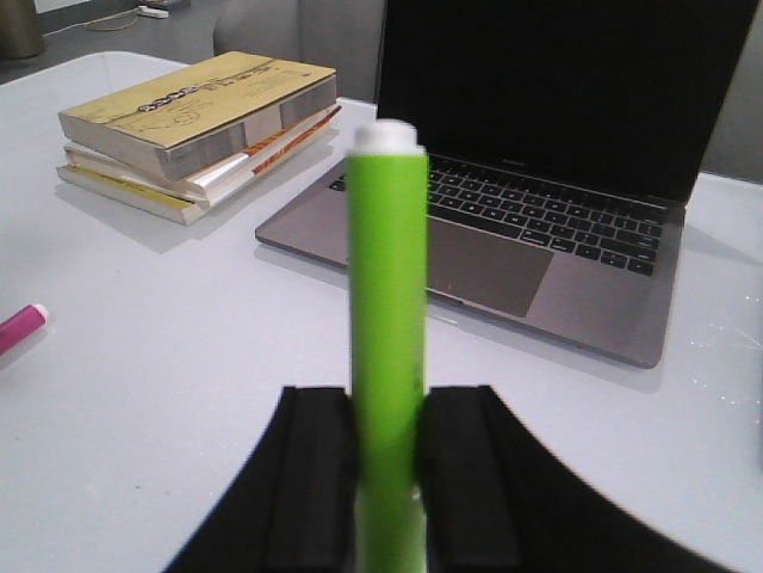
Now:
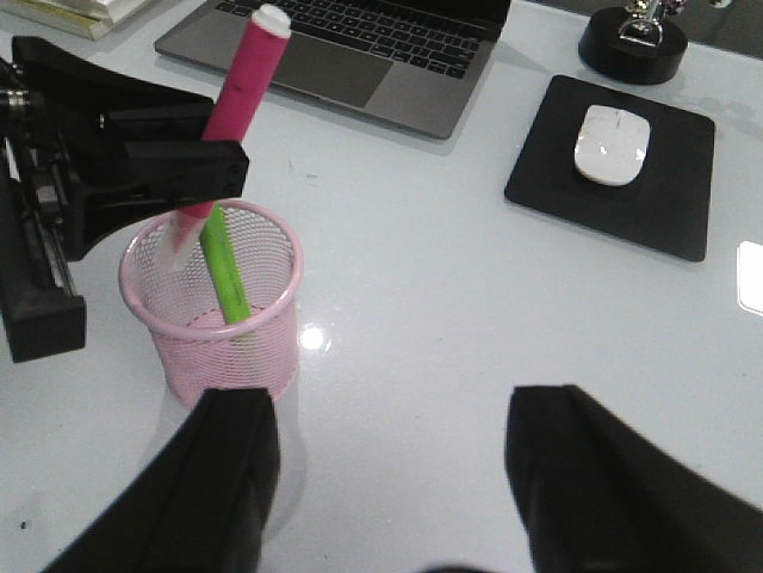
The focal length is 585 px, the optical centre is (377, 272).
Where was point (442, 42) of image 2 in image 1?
[612, 226]
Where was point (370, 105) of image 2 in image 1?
[532, 314]
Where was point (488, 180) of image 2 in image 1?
[728, 439]
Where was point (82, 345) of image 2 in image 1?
out of view
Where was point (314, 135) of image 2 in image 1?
[458, 356]
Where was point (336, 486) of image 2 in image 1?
out of view
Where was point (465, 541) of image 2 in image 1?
out of view
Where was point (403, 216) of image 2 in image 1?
hidden
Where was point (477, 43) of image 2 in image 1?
[659, 227]
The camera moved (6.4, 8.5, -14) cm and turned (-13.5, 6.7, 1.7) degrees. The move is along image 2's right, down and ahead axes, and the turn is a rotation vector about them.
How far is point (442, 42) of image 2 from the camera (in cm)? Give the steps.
Same point in image 1: (612, 226)
Lens distortion: small
With the camera's turn undone = (612, 226) rotated by (13.5, -6.7, -1.7) degrees = (541, 80)
Shift in x = 541 - 442 = 99 px
Pixels from centre = 541 - 377 = 164 px
Depth = (focal length × move right - pixels from centre × move ahead) / shift = (585 × 6.4 - 164 × (-14)) / 99 = (3744 - (-2296)) / 99 = 6040 / 99 = 61.0 cm
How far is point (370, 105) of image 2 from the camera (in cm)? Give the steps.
Same point in image 1: (532, 314)
Lens distortion: small
With the camera's turn undone = (532, 314) rotated by (13.5, -6.7, -1.7) degrees = (461, 172)
Shift in x = 461 - 370 = 91 px
Pixels from centre = 461 - 377 = 84 px
Depth = (focal length × move right - pixels from centre × move ahead) / shift = (585 × 6.4 - 84 × (-14)) / 91 = (3744 - (-1176)) / 91 = 4920 / 91 = 54.1 cm
